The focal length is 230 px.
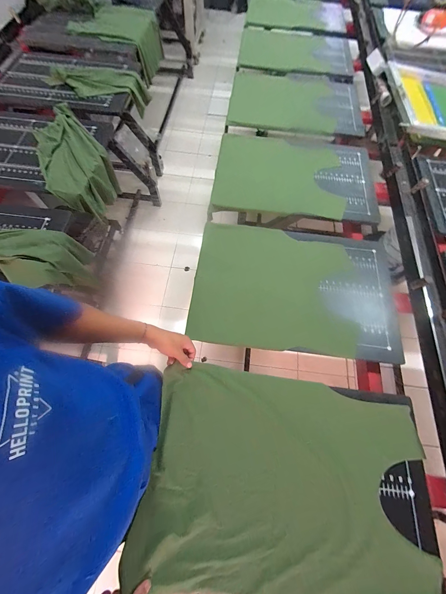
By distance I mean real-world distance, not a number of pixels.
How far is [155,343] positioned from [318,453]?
0.46 meters

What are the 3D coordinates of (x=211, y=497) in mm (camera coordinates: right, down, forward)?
(-25, 433, 500)

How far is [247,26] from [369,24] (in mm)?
719

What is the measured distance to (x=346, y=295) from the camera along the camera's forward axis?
697mm

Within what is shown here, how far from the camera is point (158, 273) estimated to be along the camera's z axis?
1.59 m

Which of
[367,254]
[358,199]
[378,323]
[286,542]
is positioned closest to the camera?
[286,542]

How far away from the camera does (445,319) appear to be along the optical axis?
653mm

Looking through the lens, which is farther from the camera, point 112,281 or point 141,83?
point 112,281

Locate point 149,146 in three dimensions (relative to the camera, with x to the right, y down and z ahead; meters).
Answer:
(-0.559, -1.144, 1.767)

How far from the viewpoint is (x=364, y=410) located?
574mm

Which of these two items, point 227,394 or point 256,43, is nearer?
point 227,394

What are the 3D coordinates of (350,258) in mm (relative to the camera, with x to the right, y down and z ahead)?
(408, -125, 745)

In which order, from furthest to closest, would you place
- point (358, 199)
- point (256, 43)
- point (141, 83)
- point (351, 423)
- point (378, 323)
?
1. point (256, 43)
2. point (141, 83)
3. point (358, 199)
4. point (378, 323)
5. point (351, 423)

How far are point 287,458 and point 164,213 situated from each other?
1.75 meters

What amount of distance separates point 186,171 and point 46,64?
0.99 m

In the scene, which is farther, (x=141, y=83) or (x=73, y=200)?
(x=141, y=83)

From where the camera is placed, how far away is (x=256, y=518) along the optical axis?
48.5 centimetres

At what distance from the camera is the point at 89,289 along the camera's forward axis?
2.803ft

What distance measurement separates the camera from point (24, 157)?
840 millimetres

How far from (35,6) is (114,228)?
1117 mm

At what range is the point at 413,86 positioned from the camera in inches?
40.79

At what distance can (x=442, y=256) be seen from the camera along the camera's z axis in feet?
2.50

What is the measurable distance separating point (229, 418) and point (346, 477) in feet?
0.95
